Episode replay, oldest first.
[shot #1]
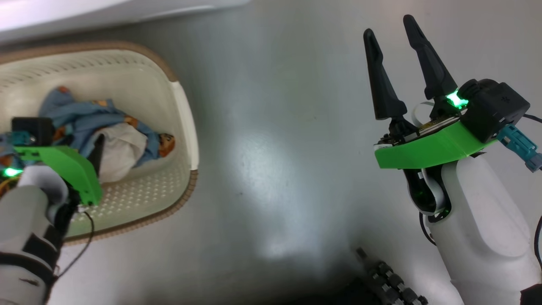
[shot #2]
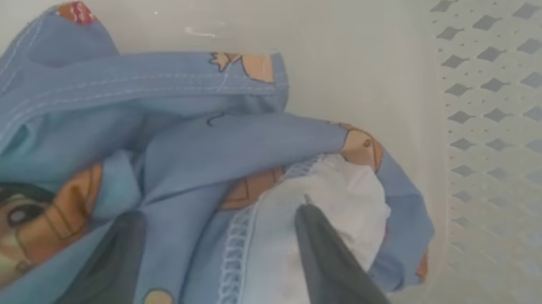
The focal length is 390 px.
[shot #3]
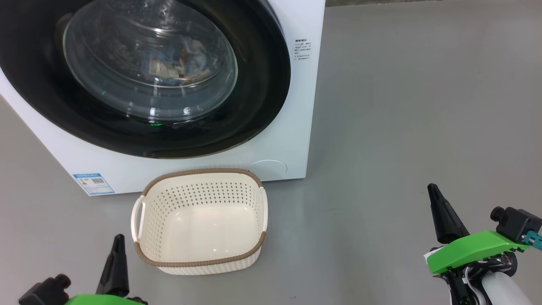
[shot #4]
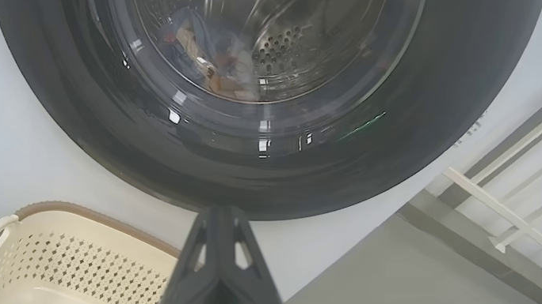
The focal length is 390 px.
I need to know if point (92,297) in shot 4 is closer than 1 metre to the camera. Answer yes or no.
yes
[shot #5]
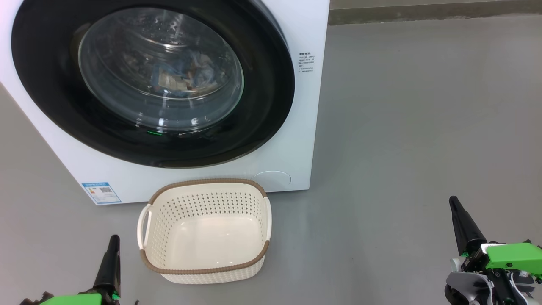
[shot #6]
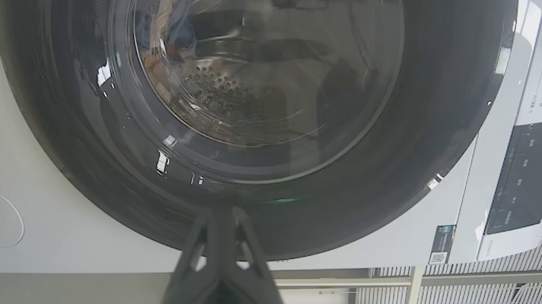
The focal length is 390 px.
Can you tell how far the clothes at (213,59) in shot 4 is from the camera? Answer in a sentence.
The z-distance from the camera to the clothes at (213,59) in shot 4 is 0.406 metres.
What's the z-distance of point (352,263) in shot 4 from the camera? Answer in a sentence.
From the lens, point (352,263) in shot 4 is about 0.998 metres away.
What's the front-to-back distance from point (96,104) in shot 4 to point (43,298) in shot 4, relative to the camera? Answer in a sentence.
Along the optical axis, point (43,298) in shot 4 is offset behind point (96,104) in shot 4 by 0.095 metres.
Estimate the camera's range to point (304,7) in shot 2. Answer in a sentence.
The image puts point (304,7) in shot 2 at a depth of 0.183 metres.
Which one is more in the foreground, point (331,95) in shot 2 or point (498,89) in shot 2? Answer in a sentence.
Of point (331,95) in shot 2 and point (498,89) in shot 2, the shallower in depth is point (498,89) in shot 2.
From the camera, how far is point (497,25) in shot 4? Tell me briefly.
Point (497,25) in shot 4 sits 0.340 metres from the camera.
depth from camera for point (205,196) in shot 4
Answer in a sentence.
From where the picture was taken, point (205,196) in shot 4 is about 0.417 metres away.
